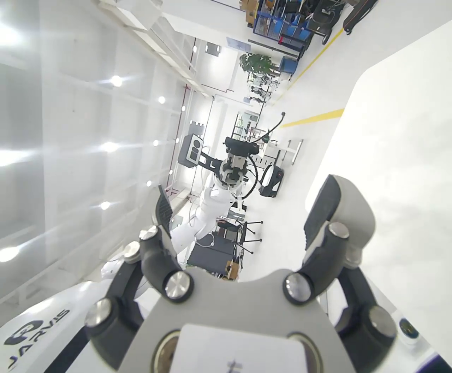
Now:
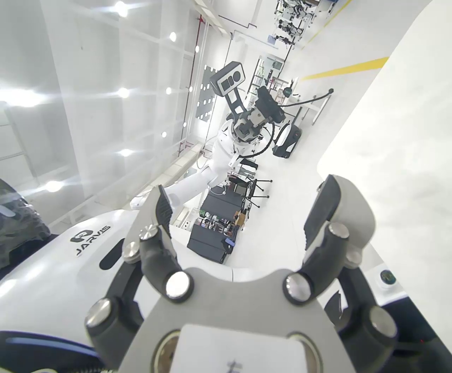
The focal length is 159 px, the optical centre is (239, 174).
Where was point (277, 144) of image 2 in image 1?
[262, 184]
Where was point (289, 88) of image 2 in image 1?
[267, 135]
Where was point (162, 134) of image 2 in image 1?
[146, 183]
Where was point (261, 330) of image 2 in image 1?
on the gripper
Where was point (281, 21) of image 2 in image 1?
[252, 87]
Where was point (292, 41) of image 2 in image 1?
[264, 100]
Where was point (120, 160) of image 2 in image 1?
[97, 215]
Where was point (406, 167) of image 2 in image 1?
[389, 202]
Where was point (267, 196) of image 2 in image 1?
[260, 239]
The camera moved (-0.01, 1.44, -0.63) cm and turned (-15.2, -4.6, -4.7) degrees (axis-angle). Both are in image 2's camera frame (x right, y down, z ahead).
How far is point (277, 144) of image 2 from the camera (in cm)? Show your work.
Match in image 1: (262, 184)
Lens distortion: small
With the camera's turn undone = (262, 184) rotated by (15.2, 4.6, 4.7) degrees = (277, 144)
Disparity in x = 277 - 277 = 0 px, too small to triangulate
Depth: about 317.3 cm
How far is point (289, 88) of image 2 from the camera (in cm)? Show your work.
Match in image 1: (267, 135)
Lens distortion: small
With the camera's turn undone = (267, 135) rotated by (15.2, 4.6, 4.7) degrees = (290, 88)
Disparity in x = 290 - 289 = 1 px, too small to triangulate
Depth: about 243.5 cm
